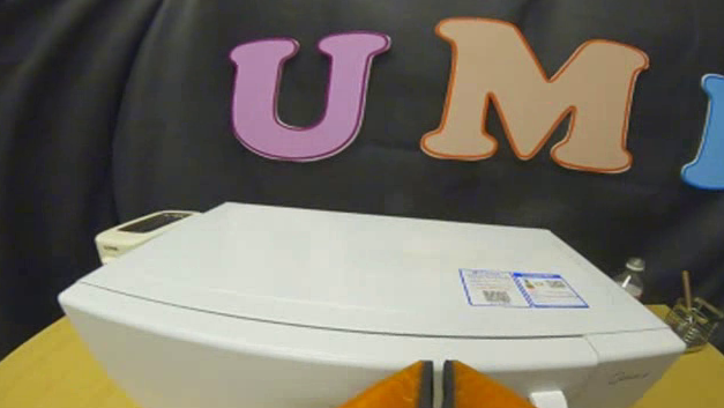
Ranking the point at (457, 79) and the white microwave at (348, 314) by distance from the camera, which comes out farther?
The point at (457, 79).
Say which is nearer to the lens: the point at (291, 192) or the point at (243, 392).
The point at (243, 392).
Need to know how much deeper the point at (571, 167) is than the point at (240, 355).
35.3cm.
